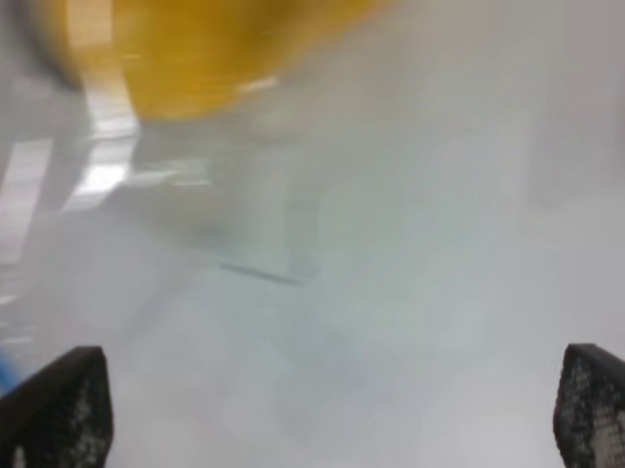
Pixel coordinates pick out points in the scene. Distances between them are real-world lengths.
The straight-line distance between the spot at pixel (x=613, y=40) and the spot at pixel (x=131, y=214) is 18 centimetres.
The straight-line distance between the spot at pixel (x=469, y=272) and the spot at pixel (x=533, y=167) is 4 centimetres.
The straight-line distance between the spot at pixel (x=246, y=95) and the spot at pixel (x=45, y=322) is 17 centimetres.
The image puts the spot at pixel (x=246, y=95) at a depth of 19 centimetres.
